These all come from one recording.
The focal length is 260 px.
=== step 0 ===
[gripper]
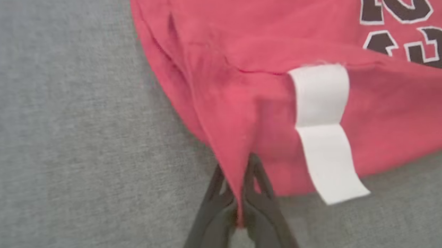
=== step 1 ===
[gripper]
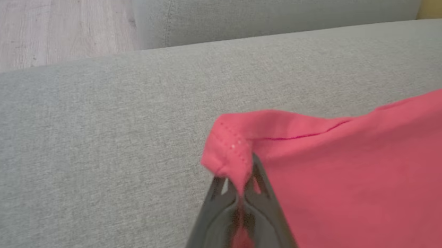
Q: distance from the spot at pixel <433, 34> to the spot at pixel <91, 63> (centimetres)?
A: Roughly 39.4 centimeters in a straight line.
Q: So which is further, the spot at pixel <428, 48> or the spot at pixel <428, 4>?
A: The spot at pixel <428, 4> is the farther one.
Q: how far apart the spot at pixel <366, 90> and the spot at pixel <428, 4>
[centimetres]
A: It's about 51.6 centimeters.
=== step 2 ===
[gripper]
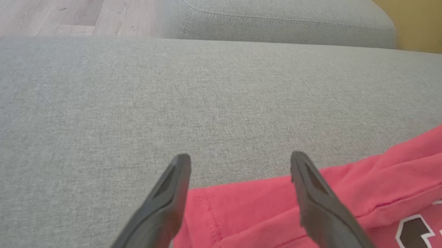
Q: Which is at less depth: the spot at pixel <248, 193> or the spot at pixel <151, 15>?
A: It looks like the spot at pixel <248, 193> is nearer.
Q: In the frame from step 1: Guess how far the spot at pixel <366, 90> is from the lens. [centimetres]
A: It's about 22.8 centimeters away.
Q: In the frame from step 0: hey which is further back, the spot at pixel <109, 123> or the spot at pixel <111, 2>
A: The spot at pixel <111, 2> sits farther back.
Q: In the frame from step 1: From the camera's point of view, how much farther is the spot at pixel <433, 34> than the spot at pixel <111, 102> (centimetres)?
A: That's about 9.8 centimeters.
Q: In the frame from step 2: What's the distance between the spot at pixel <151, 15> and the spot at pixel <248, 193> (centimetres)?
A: It comes to 124.0 centimeters.
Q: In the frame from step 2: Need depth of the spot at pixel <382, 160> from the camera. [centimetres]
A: The spot at pixel <382, 160> sits about 18.1 centimeters away.
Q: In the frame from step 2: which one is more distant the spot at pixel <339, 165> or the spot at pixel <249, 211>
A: The spot at pixel <339, 165> sits farther back.
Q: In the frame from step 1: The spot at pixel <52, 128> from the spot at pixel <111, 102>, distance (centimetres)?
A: They're about 4.5 centimeters apart.
